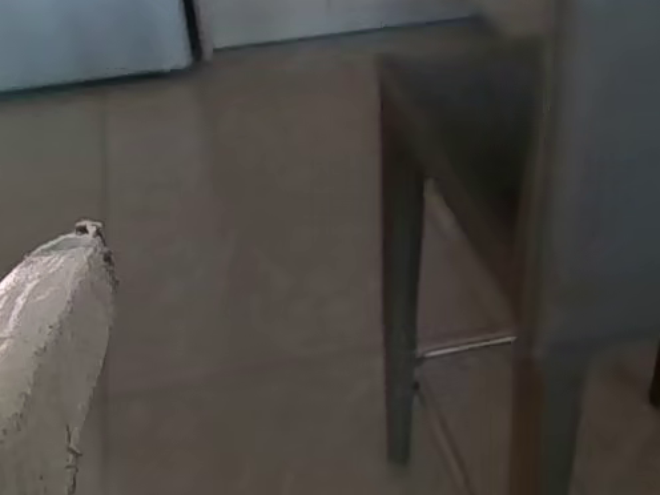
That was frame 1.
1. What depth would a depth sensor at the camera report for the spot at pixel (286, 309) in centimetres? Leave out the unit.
149
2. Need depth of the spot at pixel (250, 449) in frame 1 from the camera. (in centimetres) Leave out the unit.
123
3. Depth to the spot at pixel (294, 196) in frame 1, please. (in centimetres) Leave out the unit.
178
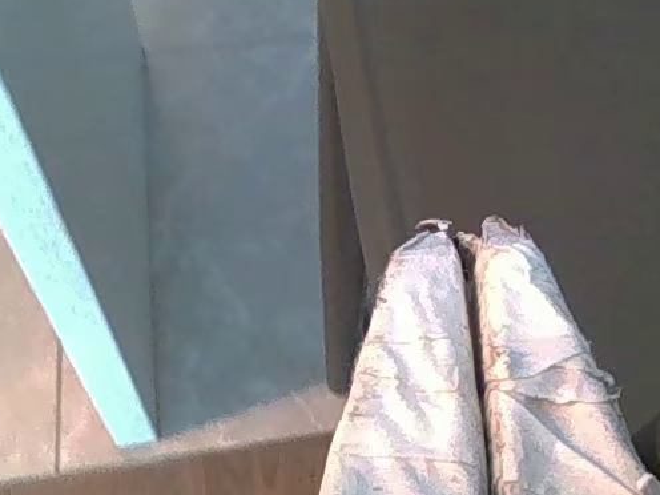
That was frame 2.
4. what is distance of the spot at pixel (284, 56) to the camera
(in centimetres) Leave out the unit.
127
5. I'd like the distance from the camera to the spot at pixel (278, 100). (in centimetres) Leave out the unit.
121
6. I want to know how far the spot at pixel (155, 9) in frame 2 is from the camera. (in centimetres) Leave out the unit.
133
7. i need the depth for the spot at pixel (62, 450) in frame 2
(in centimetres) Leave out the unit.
90
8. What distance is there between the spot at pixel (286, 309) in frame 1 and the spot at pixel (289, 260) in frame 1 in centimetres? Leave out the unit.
14
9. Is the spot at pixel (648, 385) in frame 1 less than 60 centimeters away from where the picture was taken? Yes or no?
No.
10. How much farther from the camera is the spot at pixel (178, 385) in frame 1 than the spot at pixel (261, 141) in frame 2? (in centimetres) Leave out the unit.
19
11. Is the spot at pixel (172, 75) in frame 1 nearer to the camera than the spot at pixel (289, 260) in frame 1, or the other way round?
spot at pixel (289, 260) in frame 1
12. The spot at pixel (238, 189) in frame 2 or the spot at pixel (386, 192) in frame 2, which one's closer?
spot at pixel (386, 192) in frame 2
